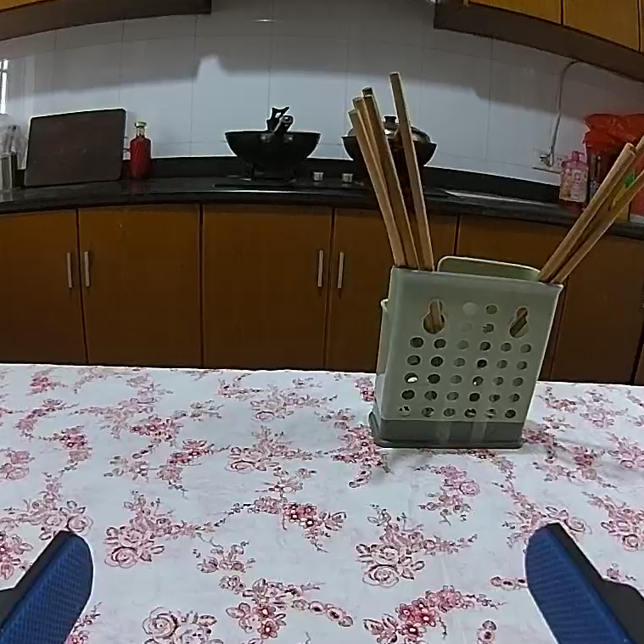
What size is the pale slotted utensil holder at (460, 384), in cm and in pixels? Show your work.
Real span ≈ 15.4 cm
Edge pixels: (454, 448), (476, 259)
Span in pixels = √((476 - 454)² + (448 - 259)²) = 190 px
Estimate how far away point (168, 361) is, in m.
1.570
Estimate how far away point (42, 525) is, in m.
0.285
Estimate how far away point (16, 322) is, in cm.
147.5
